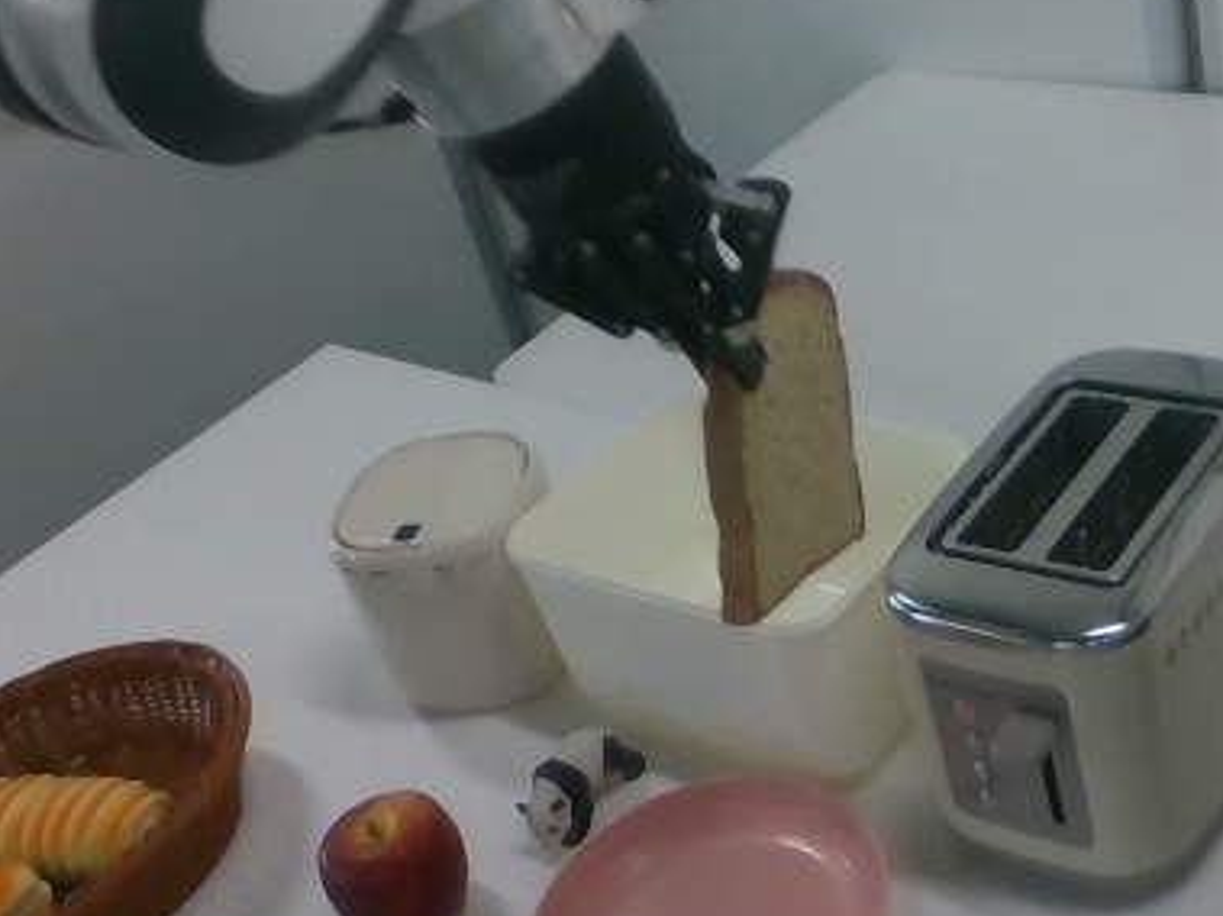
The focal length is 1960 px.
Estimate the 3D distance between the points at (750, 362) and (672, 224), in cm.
8.7
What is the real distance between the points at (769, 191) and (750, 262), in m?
0.029
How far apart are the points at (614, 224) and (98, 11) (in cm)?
23.8
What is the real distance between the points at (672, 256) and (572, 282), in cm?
6.0
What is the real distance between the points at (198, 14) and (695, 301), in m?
0.258
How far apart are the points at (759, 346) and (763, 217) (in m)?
0.091
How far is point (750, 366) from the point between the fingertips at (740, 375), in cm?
1.9
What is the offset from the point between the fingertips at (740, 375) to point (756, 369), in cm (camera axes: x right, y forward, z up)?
0.8, -1.8, 0.2
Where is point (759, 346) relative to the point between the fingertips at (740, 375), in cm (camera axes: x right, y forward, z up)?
0.9, -1.4, 1.2
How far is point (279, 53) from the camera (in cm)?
59.3
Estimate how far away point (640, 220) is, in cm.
76.0
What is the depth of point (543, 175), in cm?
71.8
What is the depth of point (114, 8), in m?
0.572
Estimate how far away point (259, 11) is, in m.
0.585
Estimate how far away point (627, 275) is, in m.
0.784
